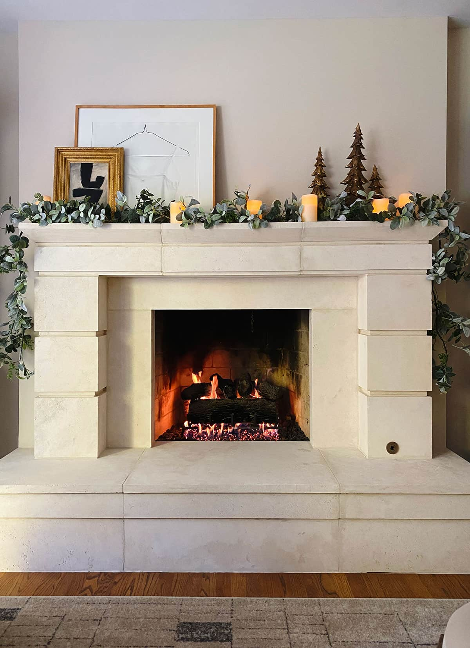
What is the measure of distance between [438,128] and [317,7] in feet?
2.55

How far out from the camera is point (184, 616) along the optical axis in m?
1.57

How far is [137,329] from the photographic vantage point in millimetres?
2311

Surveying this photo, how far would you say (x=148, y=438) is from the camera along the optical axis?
2.30 meters

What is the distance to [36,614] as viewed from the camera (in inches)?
62.5

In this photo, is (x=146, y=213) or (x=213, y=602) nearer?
(x=213, y=602)

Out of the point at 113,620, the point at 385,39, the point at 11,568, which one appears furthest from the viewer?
the point at 385,39

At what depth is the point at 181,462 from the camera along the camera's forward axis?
81.7 inches

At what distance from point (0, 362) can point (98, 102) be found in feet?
4.28

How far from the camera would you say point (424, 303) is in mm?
2105

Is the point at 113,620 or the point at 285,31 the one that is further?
the point at 285,31

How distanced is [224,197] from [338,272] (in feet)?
2.11

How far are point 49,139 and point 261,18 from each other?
1149 mm

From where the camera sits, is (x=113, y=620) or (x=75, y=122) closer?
(x=113, y=620)

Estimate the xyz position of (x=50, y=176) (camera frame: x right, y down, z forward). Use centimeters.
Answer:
(-88, -70, 227)

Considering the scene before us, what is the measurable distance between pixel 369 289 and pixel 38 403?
156cm

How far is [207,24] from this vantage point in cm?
224

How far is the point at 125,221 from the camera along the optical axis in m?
2.10

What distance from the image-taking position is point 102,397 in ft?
7.29

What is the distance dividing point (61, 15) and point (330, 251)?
65.3 inches

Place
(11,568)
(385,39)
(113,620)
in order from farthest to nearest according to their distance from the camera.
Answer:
(385,39) > (11,568) > (113,620)

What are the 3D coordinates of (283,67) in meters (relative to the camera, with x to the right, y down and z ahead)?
(0.23, -1.21, 2.25)

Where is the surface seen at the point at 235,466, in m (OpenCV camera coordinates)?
(0.00, 0.60, 2.01)
